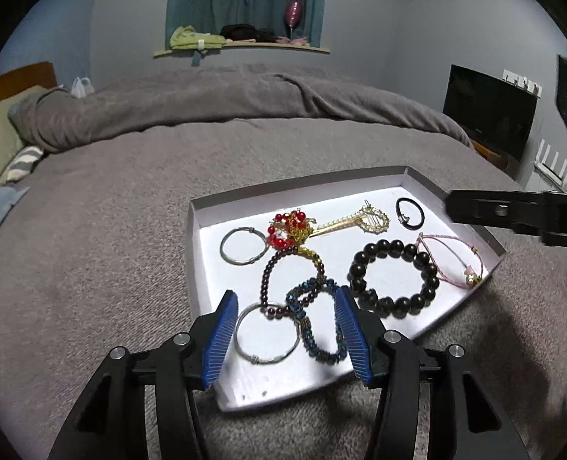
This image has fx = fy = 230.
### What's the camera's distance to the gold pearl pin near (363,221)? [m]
about 0.240 m

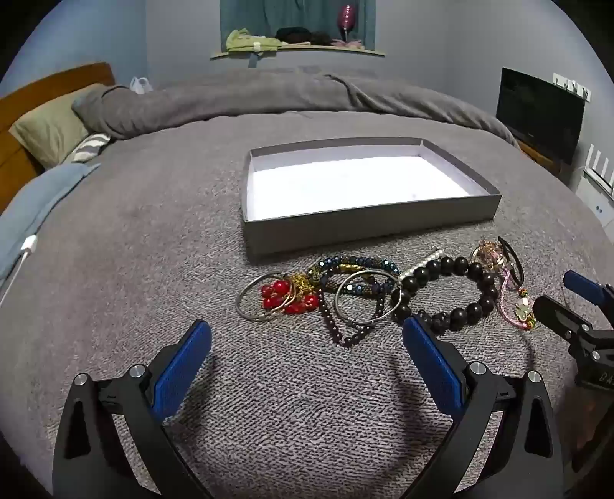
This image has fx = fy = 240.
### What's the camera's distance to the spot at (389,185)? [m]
about 0.284 m

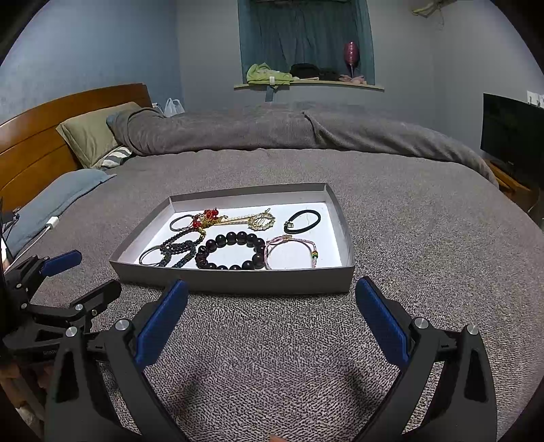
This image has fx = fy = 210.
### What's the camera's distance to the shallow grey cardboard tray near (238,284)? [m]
about 0.194 m

